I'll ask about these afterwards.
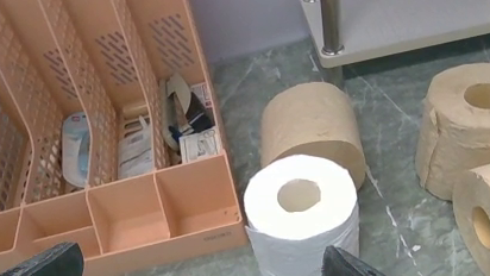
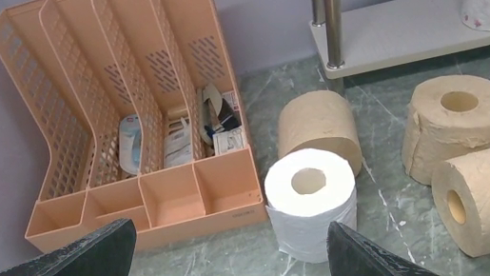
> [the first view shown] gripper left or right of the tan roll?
left
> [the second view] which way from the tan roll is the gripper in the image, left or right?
left
